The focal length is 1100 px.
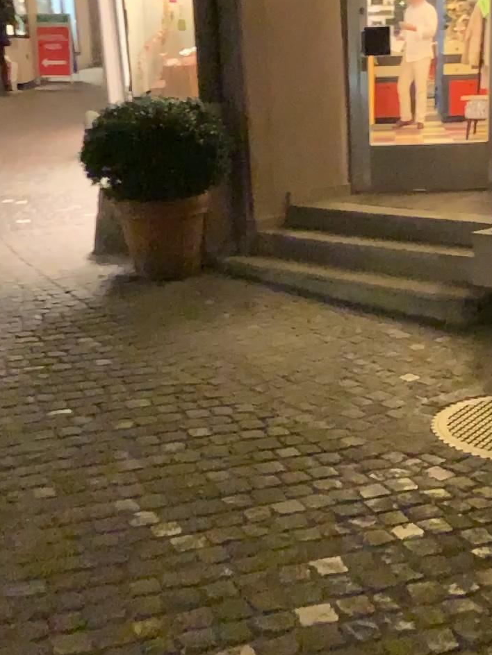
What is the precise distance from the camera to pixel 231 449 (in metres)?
3.80

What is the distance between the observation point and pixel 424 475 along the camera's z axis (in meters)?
3.53

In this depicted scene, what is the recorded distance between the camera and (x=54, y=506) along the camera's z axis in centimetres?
339

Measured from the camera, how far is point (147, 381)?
4.56 metres

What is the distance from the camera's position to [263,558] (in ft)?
9.87

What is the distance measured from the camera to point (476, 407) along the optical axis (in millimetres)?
4126
